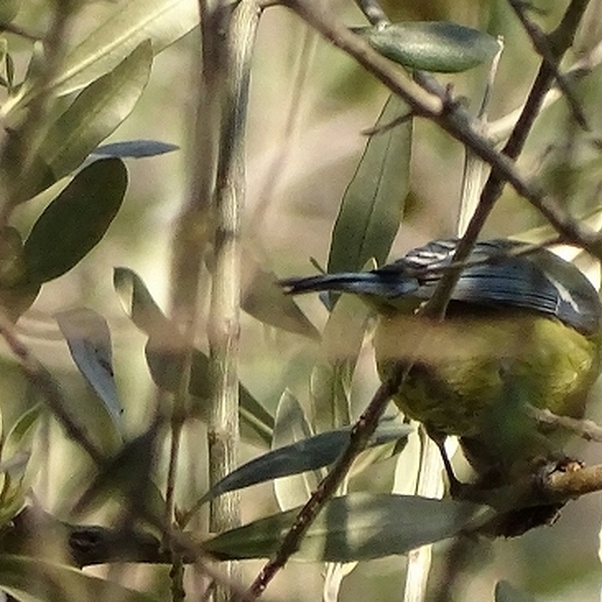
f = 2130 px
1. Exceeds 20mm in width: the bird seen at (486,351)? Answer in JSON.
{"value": true}
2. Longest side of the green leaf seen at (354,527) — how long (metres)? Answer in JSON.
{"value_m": 0.054}
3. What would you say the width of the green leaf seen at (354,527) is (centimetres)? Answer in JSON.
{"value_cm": 1.3}
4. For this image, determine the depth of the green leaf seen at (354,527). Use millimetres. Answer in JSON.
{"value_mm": 410}
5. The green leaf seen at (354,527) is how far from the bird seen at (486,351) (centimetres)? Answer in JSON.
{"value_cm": 13.4}
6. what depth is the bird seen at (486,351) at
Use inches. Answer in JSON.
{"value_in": 21.1}
